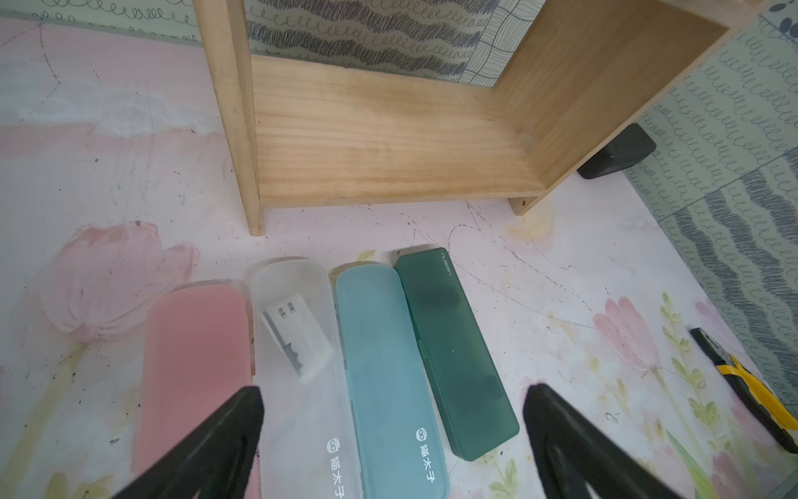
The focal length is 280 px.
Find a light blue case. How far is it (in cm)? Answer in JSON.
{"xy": [403, 465], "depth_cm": 24.1}
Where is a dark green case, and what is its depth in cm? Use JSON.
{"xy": [480, 423], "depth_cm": 26.9}
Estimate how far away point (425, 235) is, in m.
0.383
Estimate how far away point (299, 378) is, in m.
0.250
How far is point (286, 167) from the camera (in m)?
0.285
